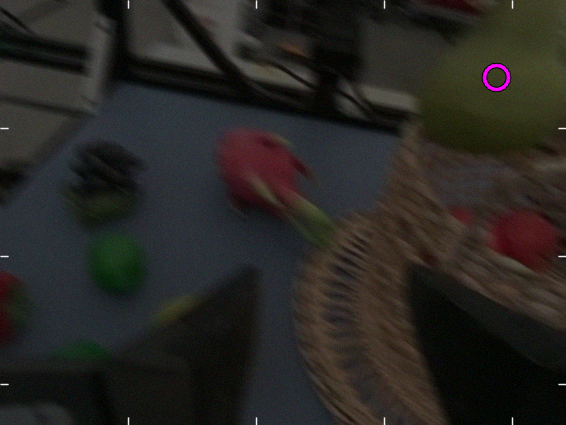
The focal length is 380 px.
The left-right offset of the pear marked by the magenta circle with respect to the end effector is 9 centimeters to the right.
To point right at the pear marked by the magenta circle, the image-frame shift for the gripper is up.
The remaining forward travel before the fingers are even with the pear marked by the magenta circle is 11 centimeters.
